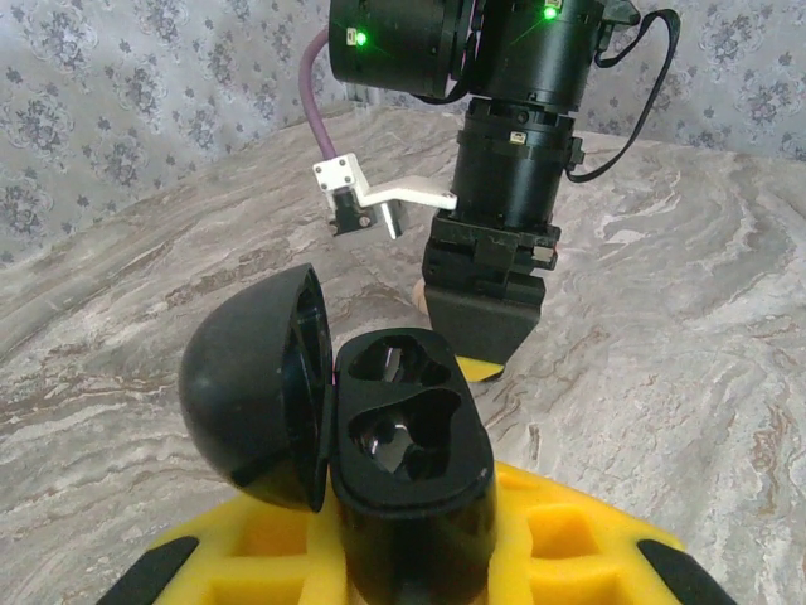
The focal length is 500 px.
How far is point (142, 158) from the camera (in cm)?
58.3
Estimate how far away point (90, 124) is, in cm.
52.4
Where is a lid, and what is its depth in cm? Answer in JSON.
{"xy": [256, 372], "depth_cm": 5.7}
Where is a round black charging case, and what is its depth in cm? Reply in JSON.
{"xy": [393, 422], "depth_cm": 7.2}
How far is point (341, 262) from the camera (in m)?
0.436
